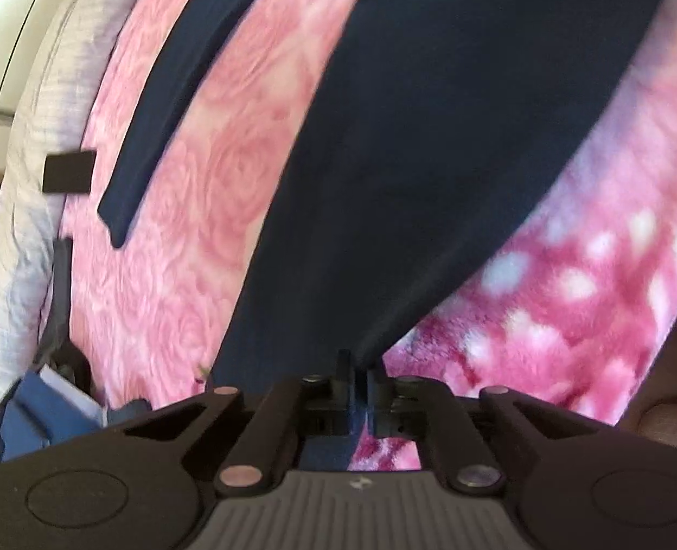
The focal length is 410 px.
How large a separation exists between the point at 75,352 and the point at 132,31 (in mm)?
565

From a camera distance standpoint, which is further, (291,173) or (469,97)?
(291,173)

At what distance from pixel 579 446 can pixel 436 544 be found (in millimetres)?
37

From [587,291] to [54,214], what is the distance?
0.85 metres

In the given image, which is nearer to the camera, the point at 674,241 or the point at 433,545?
the point at 433,545

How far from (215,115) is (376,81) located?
19.0 centimetres

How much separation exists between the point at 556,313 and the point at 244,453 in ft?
0.42

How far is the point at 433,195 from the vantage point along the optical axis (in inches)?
6.49

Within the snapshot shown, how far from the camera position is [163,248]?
360 mm

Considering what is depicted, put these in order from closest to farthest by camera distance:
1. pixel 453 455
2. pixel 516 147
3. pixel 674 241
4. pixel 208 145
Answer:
pixel 453 455 → pixel 674 241 → pixel 516 147 → pixel 208 145

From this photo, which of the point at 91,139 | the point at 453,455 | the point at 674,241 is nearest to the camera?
the point at 453,455

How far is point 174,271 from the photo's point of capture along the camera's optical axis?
34.0 centimetres

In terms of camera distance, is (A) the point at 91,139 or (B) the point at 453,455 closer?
(B) the point at 453,455

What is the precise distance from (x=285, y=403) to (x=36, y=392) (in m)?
0.47

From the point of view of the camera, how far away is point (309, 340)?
204 millimetres

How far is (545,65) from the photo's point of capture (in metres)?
0.13

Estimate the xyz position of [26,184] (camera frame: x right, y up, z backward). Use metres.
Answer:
(-0.663, 0.186, -0.637)

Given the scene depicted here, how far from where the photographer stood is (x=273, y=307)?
0.23 meters

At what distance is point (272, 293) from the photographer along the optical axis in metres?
0.23

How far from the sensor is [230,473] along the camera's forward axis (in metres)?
0.07

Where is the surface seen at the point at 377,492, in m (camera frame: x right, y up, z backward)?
(0.006, -0.037, -0.061)

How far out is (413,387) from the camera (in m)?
0.11

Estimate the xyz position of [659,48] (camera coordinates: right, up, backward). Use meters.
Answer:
(0.134, 0.097, -0.107)
